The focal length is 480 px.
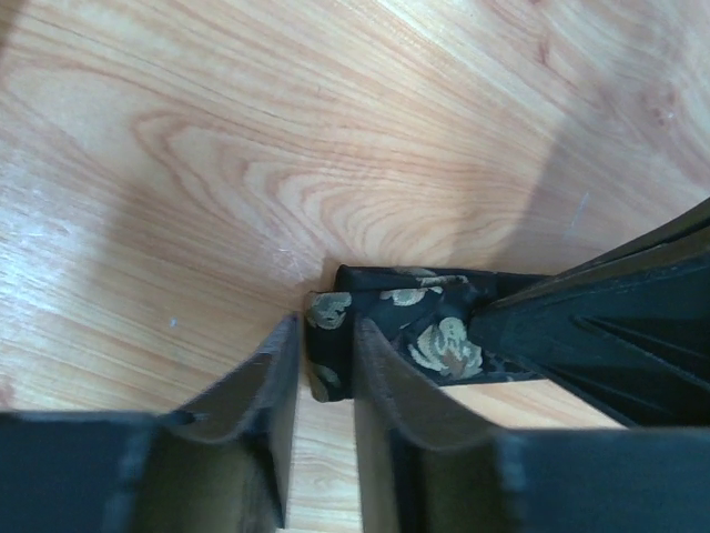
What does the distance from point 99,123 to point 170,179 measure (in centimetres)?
2.2

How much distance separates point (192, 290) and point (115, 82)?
59 millimetres

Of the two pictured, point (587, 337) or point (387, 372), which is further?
point (587, 337)

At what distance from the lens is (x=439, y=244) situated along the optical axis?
0.175m

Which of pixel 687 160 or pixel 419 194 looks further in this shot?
pixel 687 160

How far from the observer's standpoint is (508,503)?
39mm

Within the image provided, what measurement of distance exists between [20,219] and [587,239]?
0.676 ft

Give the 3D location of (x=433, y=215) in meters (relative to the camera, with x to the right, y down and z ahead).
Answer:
(0.027, -0.018, 0.172)

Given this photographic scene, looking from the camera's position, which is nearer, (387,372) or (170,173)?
(387,372)

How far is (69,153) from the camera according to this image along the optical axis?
0.119m

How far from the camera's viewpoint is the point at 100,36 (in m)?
0.118

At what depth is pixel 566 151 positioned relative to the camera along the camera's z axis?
0.642ft

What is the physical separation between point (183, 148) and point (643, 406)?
0.155 m

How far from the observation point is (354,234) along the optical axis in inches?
6.27

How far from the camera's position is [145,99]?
0.125 meters

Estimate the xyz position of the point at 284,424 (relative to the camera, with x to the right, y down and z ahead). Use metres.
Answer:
(-0.018, 0.040, 0.121)

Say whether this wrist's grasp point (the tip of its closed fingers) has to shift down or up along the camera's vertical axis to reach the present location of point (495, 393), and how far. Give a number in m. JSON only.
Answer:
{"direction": "down", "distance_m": 0.034}

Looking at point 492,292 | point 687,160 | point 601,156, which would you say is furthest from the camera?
point 687,160

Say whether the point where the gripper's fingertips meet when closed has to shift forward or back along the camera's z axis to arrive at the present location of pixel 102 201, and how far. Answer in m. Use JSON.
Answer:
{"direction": "back", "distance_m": 0.025}

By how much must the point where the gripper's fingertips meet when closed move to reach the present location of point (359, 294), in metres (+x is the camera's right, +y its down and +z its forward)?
(0.011, -0.010, 0.002)

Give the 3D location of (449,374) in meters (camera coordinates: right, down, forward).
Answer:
(0.033, 0.038, 0.171)

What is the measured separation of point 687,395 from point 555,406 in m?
0.083

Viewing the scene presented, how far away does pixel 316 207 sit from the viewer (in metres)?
0.152

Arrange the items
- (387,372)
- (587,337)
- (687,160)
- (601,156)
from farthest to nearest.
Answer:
(687,160)
(601,156)
(587,337)
(387,372)

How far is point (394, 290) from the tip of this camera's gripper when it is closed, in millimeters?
25

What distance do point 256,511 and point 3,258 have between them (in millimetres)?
93

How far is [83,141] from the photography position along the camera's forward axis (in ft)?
0.394
